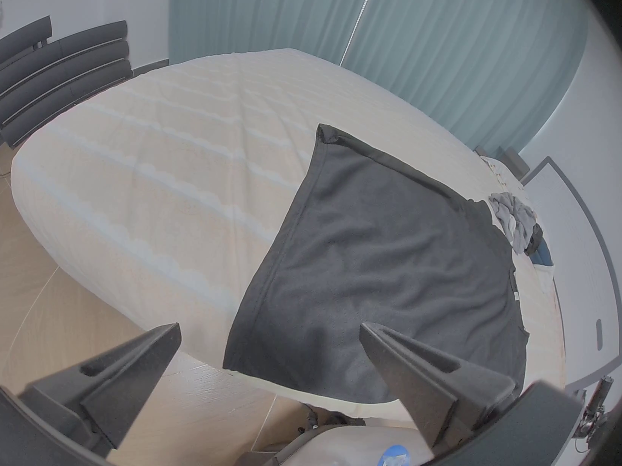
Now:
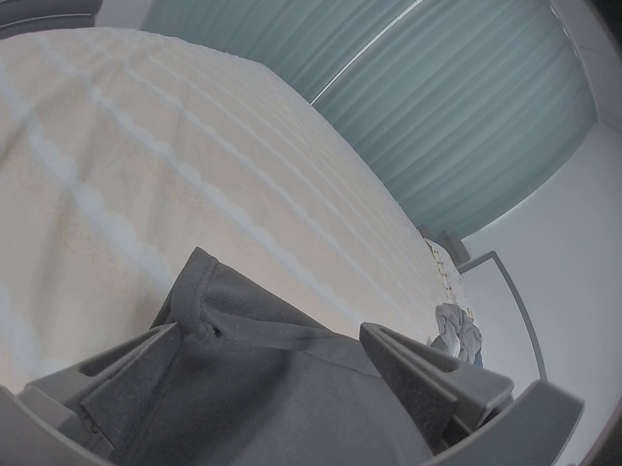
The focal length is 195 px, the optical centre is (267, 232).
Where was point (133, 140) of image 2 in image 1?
[281, 103]
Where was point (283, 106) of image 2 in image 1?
[323, 75]
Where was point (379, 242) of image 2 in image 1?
[416, 141]
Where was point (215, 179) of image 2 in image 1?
[317, 112]
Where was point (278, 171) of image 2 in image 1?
[339, 108]
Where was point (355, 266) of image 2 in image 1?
[397, 145]
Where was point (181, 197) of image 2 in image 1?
[310, 117]
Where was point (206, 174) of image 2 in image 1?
[313, 111]
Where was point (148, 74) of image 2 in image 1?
[255, 78]
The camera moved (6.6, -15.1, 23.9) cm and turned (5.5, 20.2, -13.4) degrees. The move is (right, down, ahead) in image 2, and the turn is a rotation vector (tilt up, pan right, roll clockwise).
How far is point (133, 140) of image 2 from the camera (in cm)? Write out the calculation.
Same point in image 1: (281, 103)
Lens distortion: too large to triangulate
Depth ≈ 13.2 cm
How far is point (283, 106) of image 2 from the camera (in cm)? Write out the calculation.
Same point in image 1: (323, 75)
Lens distortion: too large to triangulate
Depth ≈ 49.8 cm
